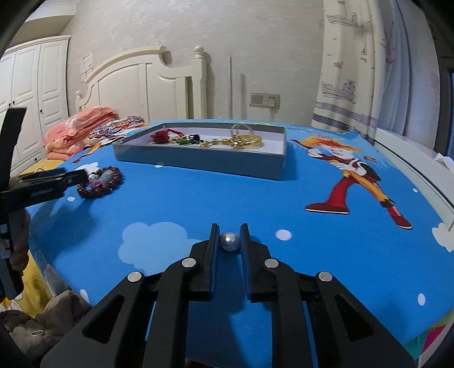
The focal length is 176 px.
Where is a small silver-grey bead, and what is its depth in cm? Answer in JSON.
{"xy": [231, 241], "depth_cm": 11.5}
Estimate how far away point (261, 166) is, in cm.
20.3
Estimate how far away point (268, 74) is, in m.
0.824
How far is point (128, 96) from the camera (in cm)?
105.0
